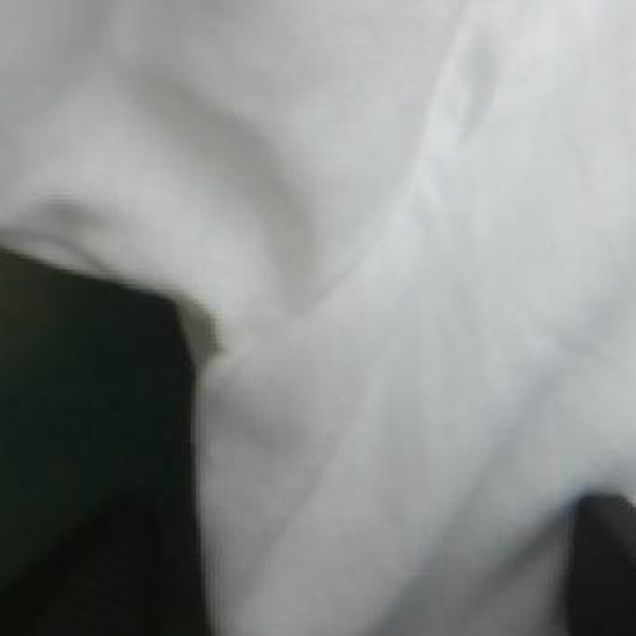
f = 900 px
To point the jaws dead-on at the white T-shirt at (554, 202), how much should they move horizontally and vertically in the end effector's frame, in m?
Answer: 0.021 m to the right, 0.048 m up
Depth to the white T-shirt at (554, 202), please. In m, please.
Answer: Roughly 0.105 m
